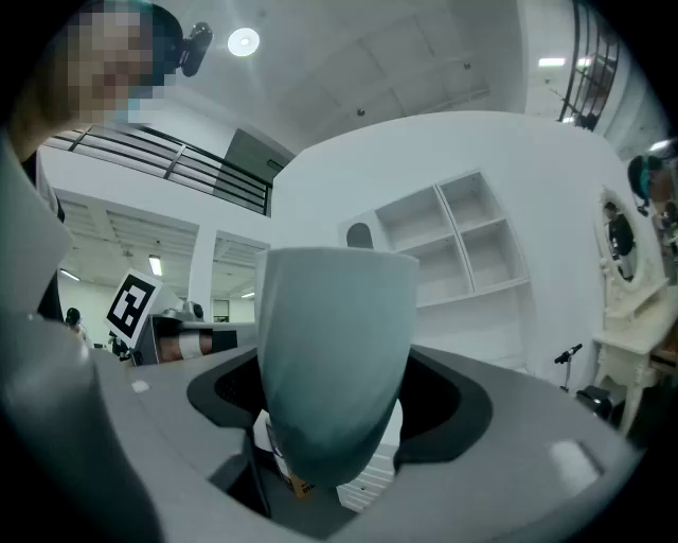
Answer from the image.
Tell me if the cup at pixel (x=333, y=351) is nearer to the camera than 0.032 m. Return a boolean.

false

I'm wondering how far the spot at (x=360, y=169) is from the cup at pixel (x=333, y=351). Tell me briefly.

Roughly 1.70 m in a straight line.

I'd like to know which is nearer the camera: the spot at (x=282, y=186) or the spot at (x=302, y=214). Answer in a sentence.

The spot at (x=302, y=214) sits closer.

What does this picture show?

A wide-angle view from a gripper shows a pale blue-green cup held between its jaws, in a white room with empty wall shelves, a railing above and an ornate white table with a mirror.

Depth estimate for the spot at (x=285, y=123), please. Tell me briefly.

About 2.64 m.

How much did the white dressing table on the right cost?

The photo doesn't show what it cost, so I can't tell.

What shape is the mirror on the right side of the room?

The mirror is oval.

